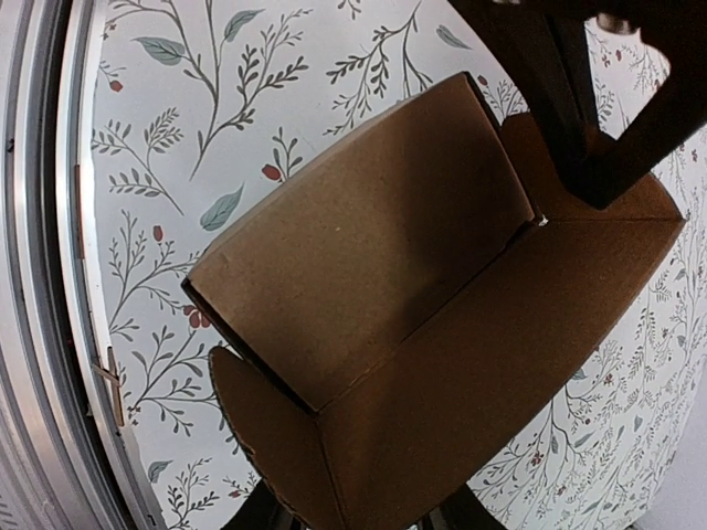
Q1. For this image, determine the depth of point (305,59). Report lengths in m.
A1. 0.189 m

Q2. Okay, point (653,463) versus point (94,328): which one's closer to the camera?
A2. point (94,328)

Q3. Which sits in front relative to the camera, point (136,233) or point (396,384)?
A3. point (396,384)

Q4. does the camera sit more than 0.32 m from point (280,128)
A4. no

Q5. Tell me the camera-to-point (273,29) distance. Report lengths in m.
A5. 0.181 m

